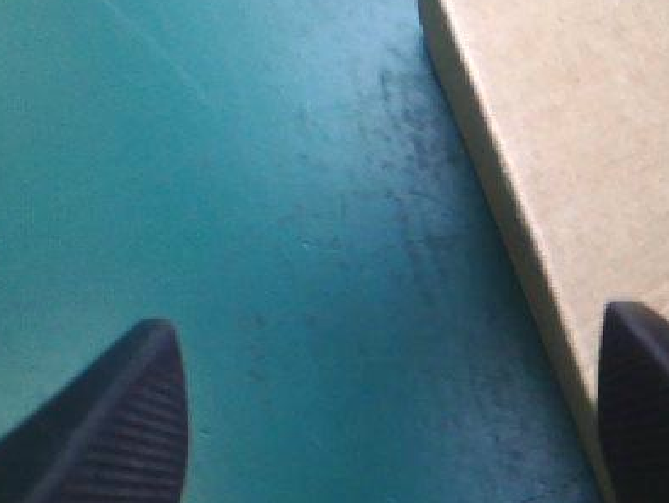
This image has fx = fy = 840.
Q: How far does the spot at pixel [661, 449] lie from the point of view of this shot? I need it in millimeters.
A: approximately 97 millimeters
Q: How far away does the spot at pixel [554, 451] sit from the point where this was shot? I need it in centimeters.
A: approximately 29.7 centimeters
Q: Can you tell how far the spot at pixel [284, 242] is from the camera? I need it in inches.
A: approximately 11.9 inches
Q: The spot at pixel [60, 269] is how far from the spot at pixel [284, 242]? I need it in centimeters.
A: approximately 8.2 centimeters
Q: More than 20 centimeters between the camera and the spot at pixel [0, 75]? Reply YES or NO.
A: YES
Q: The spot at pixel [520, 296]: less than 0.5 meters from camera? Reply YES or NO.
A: YES
